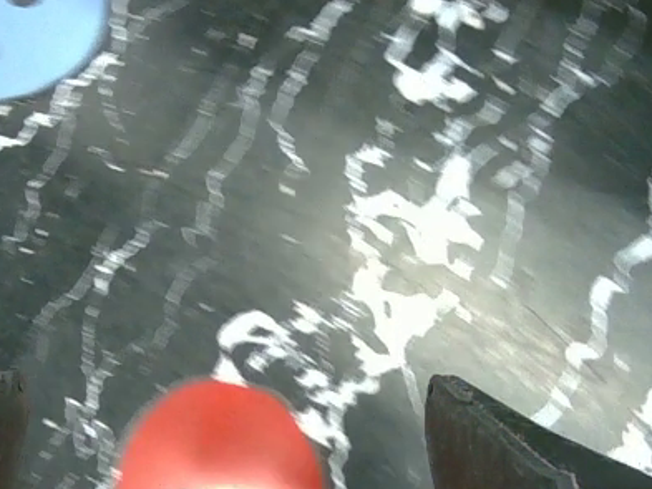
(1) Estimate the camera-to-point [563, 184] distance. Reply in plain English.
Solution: Close to 258 mm.
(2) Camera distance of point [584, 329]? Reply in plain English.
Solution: Approximately 250 mm.
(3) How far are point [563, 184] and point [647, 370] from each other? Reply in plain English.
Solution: I'd say 68 mm.
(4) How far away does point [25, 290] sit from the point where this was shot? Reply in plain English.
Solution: The depth is 262 mm.
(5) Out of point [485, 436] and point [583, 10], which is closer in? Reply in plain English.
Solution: Point [485, 436], by the look of it.
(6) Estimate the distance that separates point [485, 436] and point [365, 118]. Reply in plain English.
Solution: Around 172 mm.
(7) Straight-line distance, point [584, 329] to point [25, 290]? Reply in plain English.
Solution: That's roughly 201 mm.
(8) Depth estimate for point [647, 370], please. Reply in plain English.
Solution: Around 247 mm.
